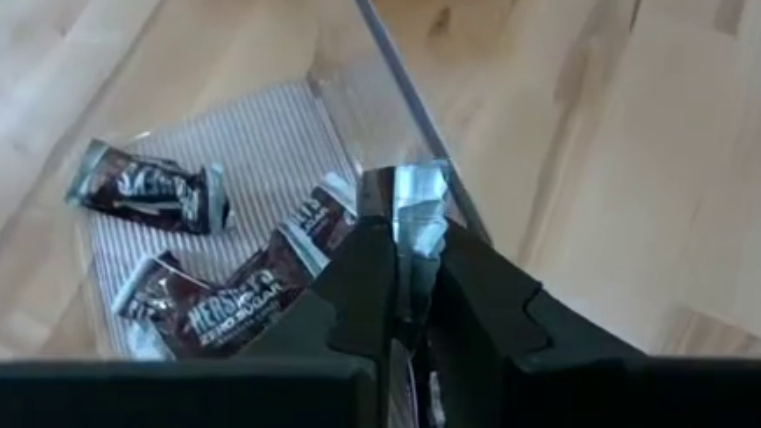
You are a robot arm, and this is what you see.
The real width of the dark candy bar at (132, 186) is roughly 0.029 metres.
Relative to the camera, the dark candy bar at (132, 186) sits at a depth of 0.240 metres.
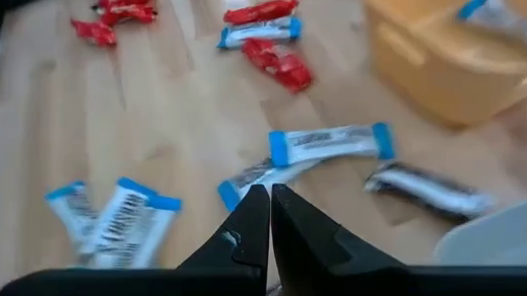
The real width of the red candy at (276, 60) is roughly 0.032 metres.
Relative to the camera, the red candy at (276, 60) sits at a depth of 0.321 metres.
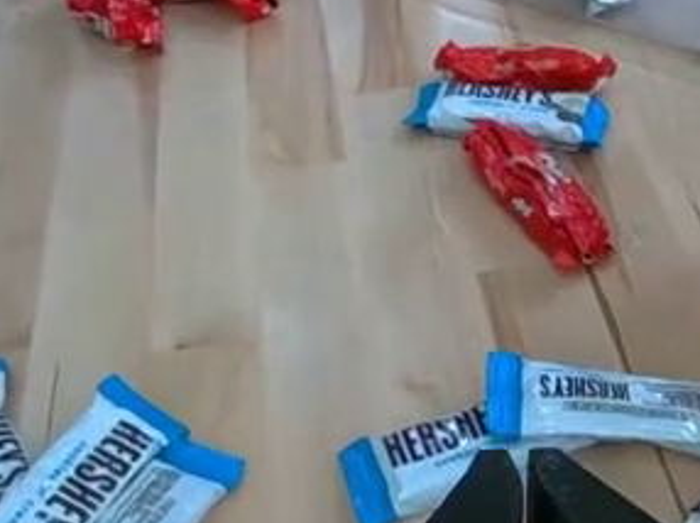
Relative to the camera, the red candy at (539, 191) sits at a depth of 0.328 metres.
